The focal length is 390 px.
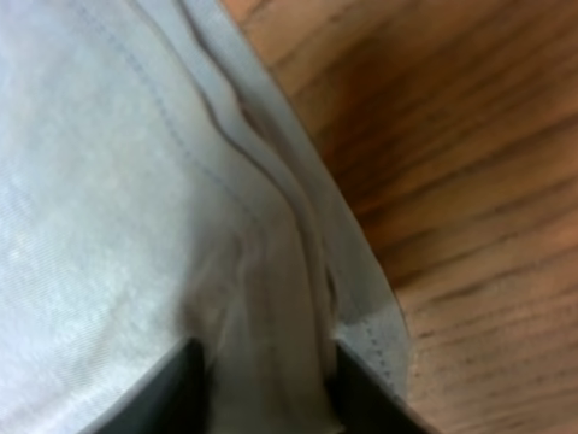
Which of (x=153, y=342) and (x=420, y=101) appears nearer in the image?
(x=420, y=101)

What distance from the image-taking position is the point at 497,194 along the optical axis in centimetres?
9.0

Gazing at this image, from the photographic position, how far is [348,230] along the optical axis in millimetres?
93

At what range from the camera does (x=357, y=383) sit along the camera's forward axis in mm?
70

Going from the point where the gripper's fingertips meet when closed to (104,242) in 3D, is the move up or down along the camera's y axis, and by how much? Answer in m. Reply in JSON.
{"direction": "up", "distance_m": 0.028}

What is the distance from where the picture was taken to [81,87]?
0.085 metres

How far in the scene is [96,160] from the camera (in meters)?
0.090

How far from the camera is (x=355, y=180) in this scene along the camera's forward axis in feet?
0.304

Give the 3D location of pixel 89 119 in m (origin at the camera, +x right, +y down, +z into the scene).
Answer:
(-0.046, -0.023, 0.087)

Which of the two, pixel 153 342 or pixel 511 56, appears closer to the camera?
pixel 511 56

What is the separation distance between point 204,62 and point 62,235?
0.193ft

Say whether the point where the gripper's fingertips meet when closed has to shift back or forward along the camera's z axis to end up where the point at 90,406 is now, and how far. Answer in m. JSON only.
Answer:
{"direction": "forward", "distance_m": 0.025}

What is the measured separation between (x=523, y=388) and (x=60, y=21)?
144 millimetres

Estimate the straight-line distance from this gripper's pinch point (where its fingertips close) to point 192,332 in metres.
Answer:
0.020

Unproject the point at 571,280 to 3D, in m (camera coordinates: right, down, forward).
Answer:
(0.065, 0.015, 0.095)

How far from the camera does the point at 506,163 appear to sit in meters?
0.087

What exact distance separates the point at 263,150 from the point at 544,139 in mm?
59

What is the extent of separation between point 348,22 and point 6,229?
0.101 metres

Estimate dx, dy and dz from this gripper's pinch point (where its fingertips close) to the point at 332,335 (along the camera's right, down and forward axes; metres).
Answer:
(0.018, -0.005, 0.002)

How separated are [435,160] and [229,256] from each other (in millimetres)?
52

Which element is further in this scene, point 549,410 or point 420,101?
point 549,410

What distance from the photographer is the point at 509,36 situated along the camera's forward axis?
0.079m

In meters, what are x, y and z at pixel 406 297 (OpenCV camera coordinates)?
(0.030, 0.020, 0.102)

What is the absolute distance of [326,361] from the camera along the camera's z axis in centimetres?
9.0

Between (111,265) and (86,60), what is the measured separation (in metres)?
0.051
